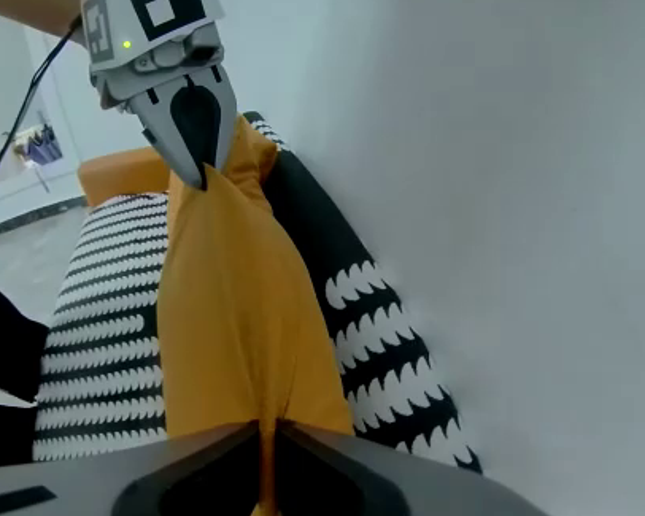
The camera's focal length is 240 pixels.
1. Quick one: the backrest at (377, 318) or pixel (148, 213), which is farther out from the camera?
Pixel (148, 213).
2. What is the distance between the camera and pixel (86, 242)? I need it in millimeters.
552 millimeters.
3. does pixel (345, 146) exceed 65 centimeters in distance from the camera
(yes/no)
No.
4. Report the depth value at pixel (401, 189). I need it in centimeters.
28.9 centimeters.
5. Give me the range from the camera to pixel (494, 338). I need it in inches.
7.5 inches.
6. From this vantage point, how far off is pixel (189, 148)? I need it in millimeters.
188 millimeters.
